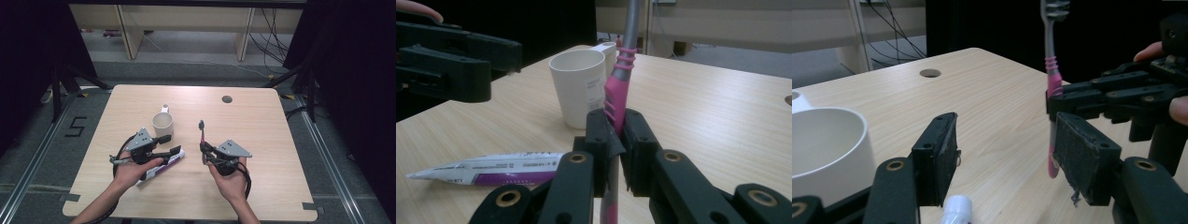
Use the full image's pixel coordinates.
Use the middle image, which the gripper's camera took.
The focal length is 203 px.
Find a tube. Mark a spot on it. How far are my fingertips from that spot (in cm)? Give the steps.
Where the fingertips would meet: at (609, 127), depth ≈ 11.2 cm
Tube: at (491, 170), depth ≈ 21.6 cm
Ahead = object depth − fingertip depth = 21.6 − 11.2 = 10.4 cm
Right of the fingertips ≈ -11.8 cm
Down from the fingertips ≈ 5.4 cm
Distance = √(ahead² + right² + down²) = √(10.4² + (-11.8)² + 5.4²) = 16.6 cm
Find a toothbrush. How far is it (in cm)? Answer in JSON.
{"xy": [619, 88], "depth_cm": 7.5}
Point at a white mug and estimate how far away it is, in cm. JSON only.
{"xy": [578, 88], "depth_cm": 25.2}
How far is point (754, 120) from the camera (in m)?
0.281
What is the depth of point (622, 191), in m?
0.210
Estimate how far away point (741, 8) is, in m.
1.230
